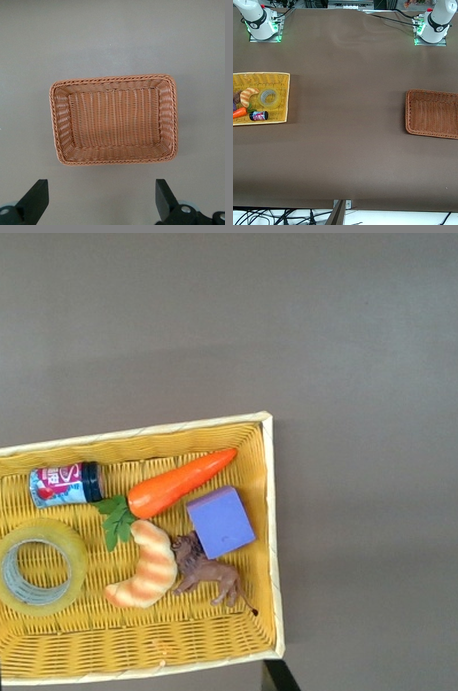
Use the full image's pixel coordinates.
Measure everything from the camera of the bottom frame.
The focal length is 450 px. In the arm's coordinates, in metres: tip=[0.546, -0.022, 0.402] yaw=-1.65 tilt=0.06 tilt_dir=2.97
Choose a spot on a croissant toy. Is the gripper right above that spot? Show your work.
Croissant toy: at (146, 566)
Spot straight below the gripper: (153, 505)
Offset right in the image ≈ -0.011 m
Offset up in the image ≈ -0.077 m
Image right, in the arm's axes = (cos(yaw), sin(yaw)) = (cos(-1.65), sin(-1.65)) = (-0.079, -0.997)
Image up, in the arm's axes = (-sin(yaw), cos(yaw)) = (0.997, -0.079)
Move = offset right × image right + offset up × image up = -0.011 × (-0.079, -0.997) + (-0.077) × (0.997, -0.079) = (-0.076, 0.017) m
Goal = tip + move = (0.546, -0.022) + (-0.076, 0.017) = (0.470, -0.005) m
Length of the move = √((-0.076)² + 0.017²) = 0.078 m
Lined up (within 0.02 m)? 0.078 ≥ 0.02, so no
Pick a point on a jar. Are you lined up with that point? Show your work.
Jar: at (66, 485)
Spot straight below the gripper: (153, 505)
Offset right in the image ≈ -0.099 m
Offset up in the image ≈ 0.027 m
Image right, in the arm's axes = (cos(yaw), sin(yaw)) = (cos(-1.65), sin(-1.65)) = (-0.079, -0.997)
Image up, in the arm's axes = (-sin(yaw), cos(yaw)) = (0.997, -0.079)
Move = offset right × image right + offset up × image up = -0.099 × (-0.079, -0.997) + 0.027 × (0.997, -0.079) = (0.035, 0.097) m
Goal = tip + move = (0.546, -0.022) + (0.035, 0.097) = (0.581, 0.075) m
Length of the move = √(0.035² + 0.097²) = 0.103 m
Lined up (within 0.02 m)? 0.103 ≥ 0.02, so no
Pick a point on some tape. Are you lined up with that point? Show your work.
Tape: at (38, 566)
Spot straight below the gripper: (153, 505)
Offset right in the image ≈ -0.152 m
Offset up in the image ≈ -0.085 m
Image right, in the arm's axes = (cos(yaw), sin(yaw)) = (cos(-1.65), sin(-1.65)) = (-0.079, -0.997)
Image up, in the arm's axes = (-sin(yaw), cos(yaw)) = (0.997, -0.079)
Move = offset right × image right + offset up × image up = -0.152 × (-0.079, -0.997) + (-0.085) × (0.997, -0.079) = (-0.073, 0.158) m
Goal = tip + move = (0.546, -0.022) + (-0.073, 0.158) = (0.473, 0.136) m
Length of the move = √((-0.073)² + 0.158²) = 0.174 m
Lined up (within 0.02 m)? 0.174 ≥ 0.02, so no
